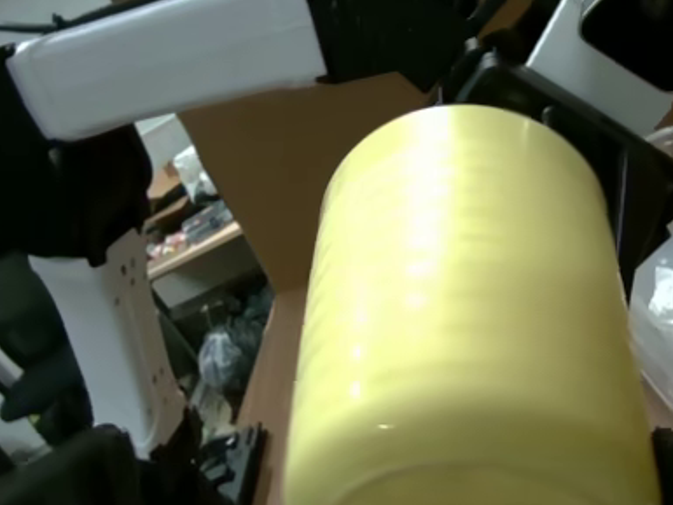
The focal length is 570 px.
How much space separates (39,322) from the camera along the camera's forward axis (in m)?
2.428

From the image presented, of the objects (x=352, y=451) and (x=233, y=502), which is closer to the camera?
(x=352, y=451)

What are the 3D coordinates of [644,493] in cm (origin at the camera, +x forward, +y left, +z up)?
(7.6, -4.3, -3.4)

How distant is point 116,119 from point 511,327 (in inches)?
11.29

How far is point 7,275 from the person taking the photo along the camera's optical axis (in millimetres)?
2411

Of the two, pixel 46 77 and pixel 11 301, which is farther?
pixel 11 301

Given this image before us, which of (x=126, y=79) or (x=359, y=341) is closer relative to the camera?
(x=359, y=341)

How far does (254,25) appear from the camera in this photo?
264 mm

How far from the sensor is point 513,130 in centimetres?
11.3

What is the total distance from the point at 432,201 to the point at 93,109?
268 millimetres

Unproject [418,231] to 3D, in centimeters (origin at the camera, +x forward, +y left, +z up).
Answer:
(9.4, -1.4, 0.3)

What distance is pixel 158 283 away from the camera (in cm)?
253.0

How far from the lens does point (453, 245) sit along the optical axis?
0.089 m

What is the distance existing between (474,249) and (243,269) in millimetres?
2400

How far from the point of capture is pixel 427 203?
9.8 centimetres

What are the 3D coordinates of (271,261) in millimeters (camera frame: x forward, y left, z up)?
(1031, 113, -15)

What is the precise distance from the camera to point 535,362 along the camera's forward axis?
75 millimetres

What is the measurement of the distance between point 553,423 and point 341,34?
21.7cm

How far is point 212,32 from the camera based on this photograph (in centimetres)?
27.3

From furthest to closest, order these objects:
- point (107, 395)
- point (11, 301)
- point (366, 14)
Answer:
point (11, 301) → point (107, 395) → point (366, 14)

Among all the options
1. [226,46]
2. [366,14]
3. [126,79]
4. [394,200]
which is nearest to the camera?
[394,200]

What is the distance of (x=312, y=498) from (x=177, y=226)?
7.191ft
